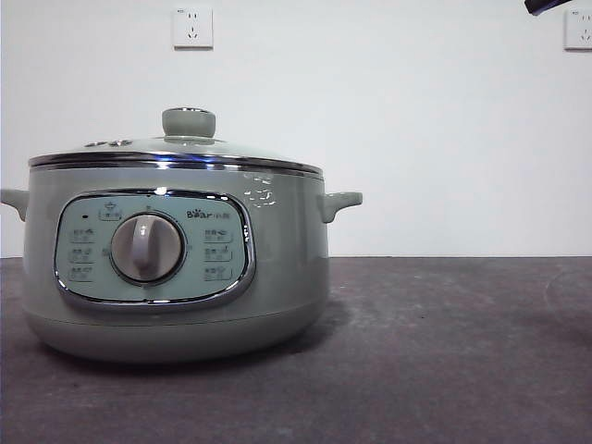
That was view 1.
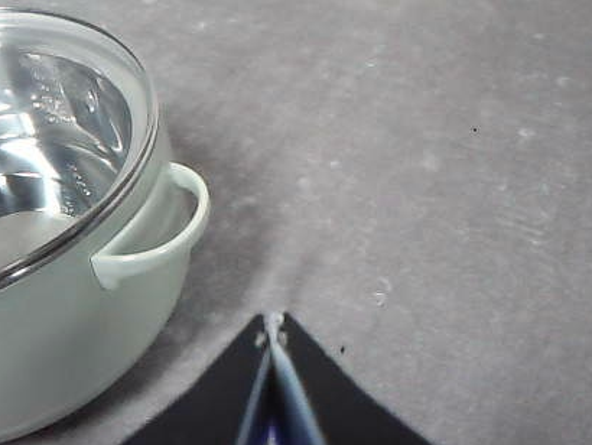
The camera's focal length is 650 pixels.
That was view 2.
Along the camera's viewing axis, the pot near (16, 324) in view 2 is 11.3 inches out.
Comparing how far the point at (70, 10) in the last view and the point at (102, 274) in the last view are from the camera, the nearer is the point at (102, 274) in the last view.
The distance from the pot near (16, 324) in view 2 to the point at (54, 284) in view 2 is 1.0 inches.
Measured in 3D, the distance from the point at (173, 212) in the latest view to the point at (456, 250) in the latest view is 8.2 inches.
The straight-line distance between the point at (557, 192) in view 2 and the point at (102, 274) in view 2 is 13.3 inches.
